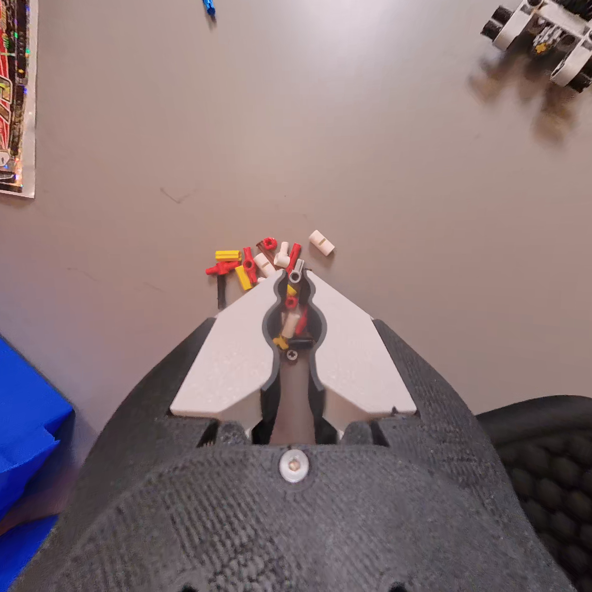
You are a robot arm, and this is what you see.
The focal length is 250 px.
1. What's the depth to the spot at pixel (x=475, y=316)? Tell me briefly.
The spot at pixel (x=475, y=316) lies at roughly 15.2 centimeters from the camera.
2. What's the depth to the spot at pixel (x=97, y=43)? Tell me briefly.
The spot at pixel (x=97, y=43) lies at roughly 16.5 centimeters from the camera.
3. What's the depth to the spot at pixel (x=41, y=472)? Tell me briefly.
The spot at pixel (x=41, y=472) lies at roughly 22.4 centimeters from the camera.
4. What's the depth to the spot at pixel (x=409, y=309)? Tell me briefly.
The spot at pixel (x=409, y=309) lies at roughly 15.7 centimeters from the camera.
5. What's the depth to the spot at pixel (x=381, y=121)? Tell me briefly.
The spot at pixel (x=381, y=121) lies at roughly 14.6 centimeters from the camera.
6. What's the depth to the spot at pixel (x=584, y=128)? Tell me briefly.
The spot at pixel (x=584, y=128) lies at roughly 13.1 centimeters from the camera.
